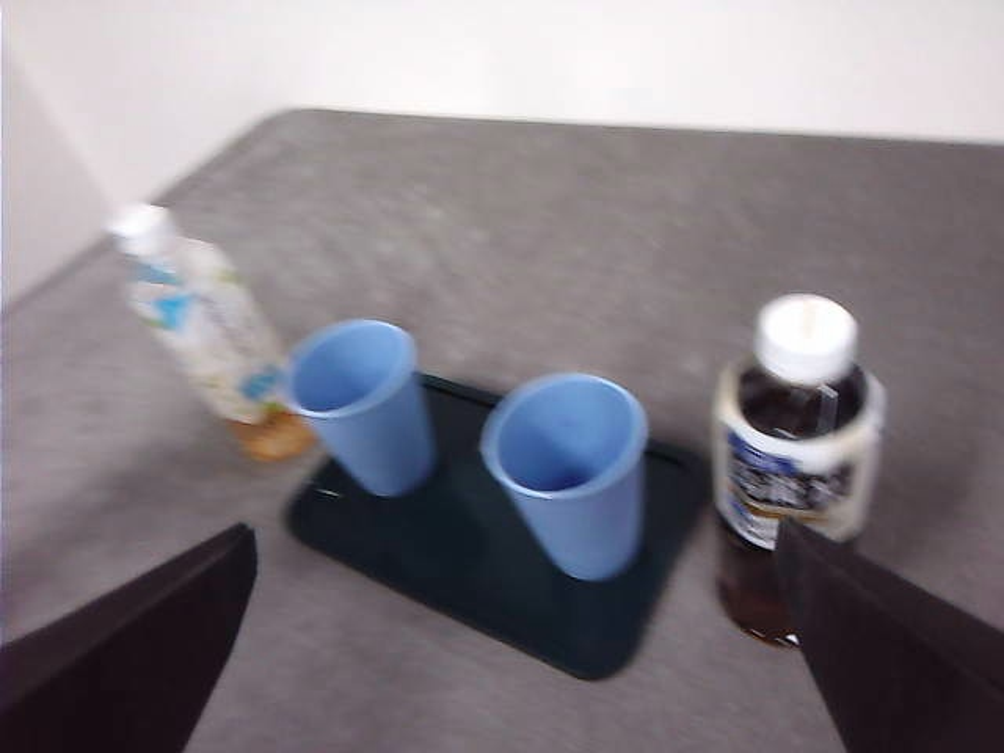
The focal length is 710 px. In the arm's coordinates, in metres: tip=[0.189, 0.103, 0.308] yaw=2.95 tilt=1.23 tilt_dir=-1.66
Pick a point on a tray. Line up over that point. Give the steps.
Tray: pixel (472, 567)
Where the gripper would land: below the picture
Offset right in the picture ≈ -0.096 m
Offset up in the picture ≈ 0.180 m
Picture right, in the arm's axes = (cos(yaw), sin(yaw)) = (cos(2.95), sin(2.95)) = (-0.982, 0.190)
Picture up, in the arm's axes = (-sin(yaw), cos(yaw)) = (-0.190, -0.982)
Move = offset right × picture right + offset up × picture up = -0.096 × (-0.982, 0.190) + 0.180 × (-0.190, -0.982) = (0.060, -0.195) m
New position = tip + move = (0.189, 0.103) + (0.060, -0.195) = (0.249, -0.092) m
Length of the move = √(0.060² + (-0.195)²) = 0.204 m
Already lined up (within 0.02 m)? 0.204 ≥ 0.02, so no
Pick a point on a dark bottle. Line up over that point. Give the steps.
Dark bottle: pixel (793, 472)
Where the gripper would land: below the picture
Offset right in the picture ≈ 0.076 m
Offset up in the picture ≈ 0.104 m
Picture right, in the arm's axes = (cos(yaw), sin(yaw)) = (cos(2.95), sin(2.95)) = (-0.982, 0.190)
Picture up, in the arm's axes = (-sin(yaw), cos(yaw)) = (-0.190, -0.982)
Move = offset right × picture right + offset up × picture up = 0.076 × (-0.982, 0.190) + 0.104 × (-0.190, -0.982) = (-0.094, -0.088) m
New position = tip + move = (0.189, 0.103) + (-0.094, -0.088) = (0.095, 0.015) m
Length of the move = √((-0.094)² + (-0.088)²) = 0.129 m
Already lined up (within 0.02 m)? 0.129 ≥ 0.02, so no
